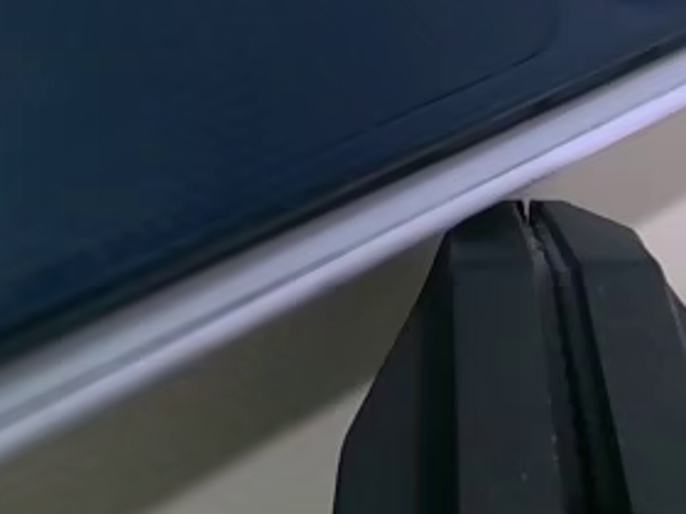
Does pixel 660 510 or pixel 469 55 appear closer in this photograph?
pixel 660 510

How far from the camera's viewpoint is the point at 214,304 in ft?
0.277

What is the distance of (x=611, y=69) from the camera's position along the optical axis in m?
0.096

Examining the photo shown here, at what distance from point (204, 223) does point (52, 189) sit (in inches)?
0.47

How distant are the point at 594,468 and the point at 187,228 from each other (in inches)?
1.45

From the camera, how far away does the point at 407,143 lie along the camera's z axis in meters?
0.086

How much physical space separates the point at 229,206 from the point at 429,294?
0.059 feet

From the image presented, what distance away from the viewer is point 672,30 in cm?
9.8

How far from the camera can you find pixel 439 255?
81 mm

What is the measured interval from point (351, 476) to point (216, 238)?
0.076ft

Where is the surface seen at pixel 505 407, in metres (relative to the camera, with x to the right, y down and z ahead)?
(0.011, 0.010, 0.065)

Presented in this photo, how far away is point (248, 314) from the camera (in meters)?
0.085

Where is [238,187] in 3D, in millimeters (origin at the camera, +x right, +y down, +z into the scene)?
(-8, -6, 81)

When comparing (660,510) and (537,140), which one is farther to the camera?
(537,140)

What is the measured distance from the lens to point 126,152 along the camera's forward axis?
0.079m

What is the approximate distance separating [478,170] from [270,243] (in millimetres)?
22

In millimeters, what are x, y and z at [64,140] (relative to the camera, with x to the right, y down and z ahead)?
(-22, -9, 78)

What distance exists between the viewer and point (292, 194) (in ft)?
0.269

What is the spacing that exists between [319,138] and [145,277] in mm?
19

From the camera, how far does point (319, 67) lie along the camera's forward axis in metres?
0.085
